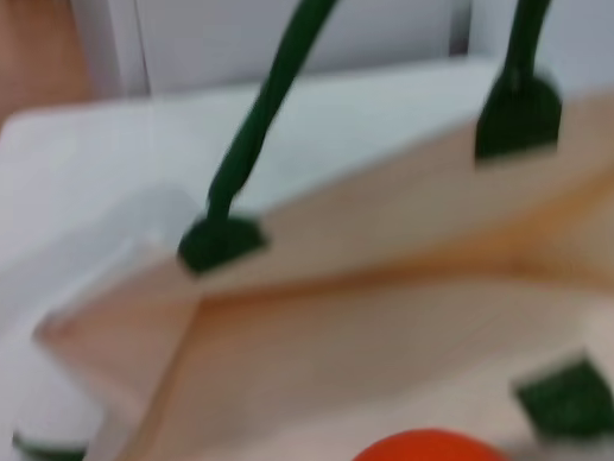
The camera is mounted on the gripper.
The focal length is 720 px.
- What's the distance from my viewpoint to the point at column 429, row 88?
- 0.871m
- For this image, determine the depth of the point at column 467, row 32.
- 0.938m
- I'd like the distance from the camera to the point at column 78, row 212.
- 0.661m
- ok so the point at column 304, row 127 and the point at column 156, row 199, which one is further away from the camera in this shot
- the point at column 304, row 127
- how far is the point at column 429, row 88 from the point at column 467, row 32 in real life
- 0.124m
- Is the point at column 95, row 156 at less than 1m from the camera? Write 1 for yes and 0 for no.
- 1
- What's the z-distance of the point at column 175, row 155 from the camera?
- 0.749m
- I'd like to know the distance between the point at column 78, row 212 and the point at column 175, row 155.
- 0.130m
